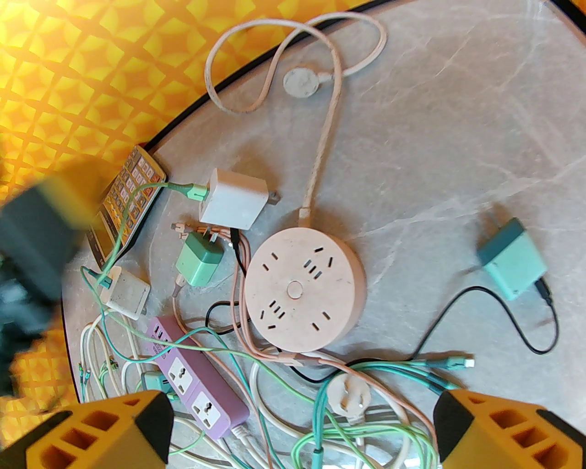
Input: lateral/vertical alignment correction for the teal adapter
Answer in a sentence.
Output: Lining the jaws up with the teal adapter requires a translation of 0.143 metres to the right and 0.004 metres up.
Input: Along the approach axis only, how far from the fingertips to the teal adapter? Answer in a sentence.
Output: The forward distance from the fingertips along the gripper's axis to the teal adapter is 0.088 metres.
